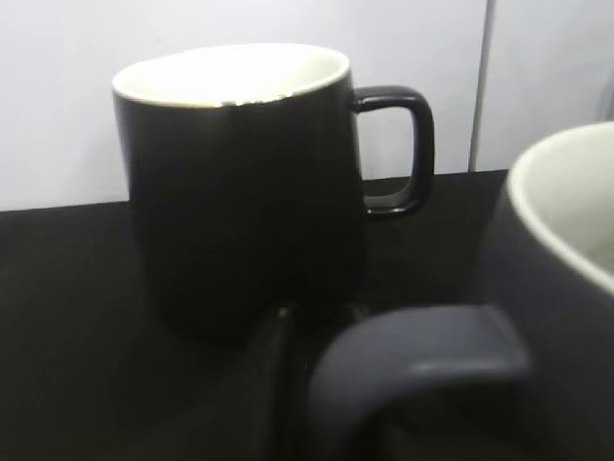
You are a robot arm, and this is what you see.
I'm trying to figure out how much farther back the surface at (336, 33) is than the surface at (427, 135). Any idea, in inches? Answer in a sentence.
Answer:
The surface at (336, 33) sits 2 in further back.
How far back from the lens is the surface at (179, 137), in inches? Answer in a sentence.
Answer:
I'd say 5 in.
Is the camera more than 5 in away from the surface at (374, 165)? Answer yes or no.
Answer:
yes
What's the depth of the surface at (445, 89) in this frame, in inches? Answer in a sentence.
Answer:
That's 10 in.
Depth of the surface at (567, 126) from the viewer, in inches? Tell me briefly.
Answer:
10 in from the camera.
